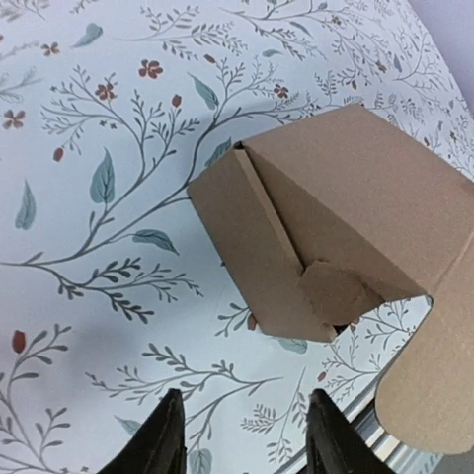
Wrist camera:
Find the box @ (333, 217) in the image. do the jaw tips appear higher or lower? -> lower
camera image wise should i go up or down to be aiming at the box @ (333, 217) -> up
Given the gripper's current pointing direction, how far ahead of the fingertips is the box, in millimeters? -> 53
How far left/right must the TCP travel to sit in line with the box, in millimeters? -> right 32
